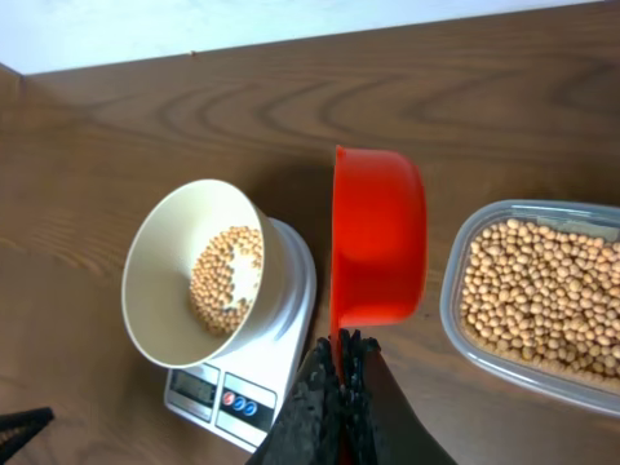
Can you tell me which is farther away, the spot at 473,87 or the spot at 301,416?
the spot at 473,87
Could you estimate how far the spot at 574,444 is from the camera? A rough figure will do.
~28 cm
So how far away from us is the spot at 195,177 in this picture? A rough figure will do.
~56 cm
Tell which is farther away: the spot at 448,122 or the spot at 513,415.
the spot at 448,122
